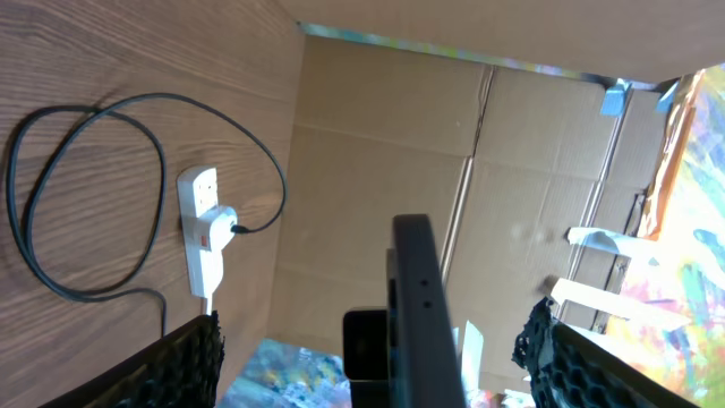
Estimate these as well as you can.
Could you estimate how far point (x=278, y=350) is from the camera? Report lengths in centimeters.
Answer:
102.1 cm from the camera.
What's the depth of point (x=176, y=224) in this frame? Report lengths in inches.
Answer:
Close to 19.1 in.
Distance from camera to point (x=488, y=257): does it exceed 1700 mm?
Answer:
No
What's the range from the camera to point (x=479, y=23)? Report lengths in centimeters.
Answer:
It's about 60.9 cm away.
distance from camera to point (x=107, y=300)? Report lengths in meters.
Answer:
Around 0.385 m.
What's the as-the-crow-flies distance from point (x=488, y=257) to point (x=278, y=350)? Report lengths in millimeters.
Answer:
622 mm or so.
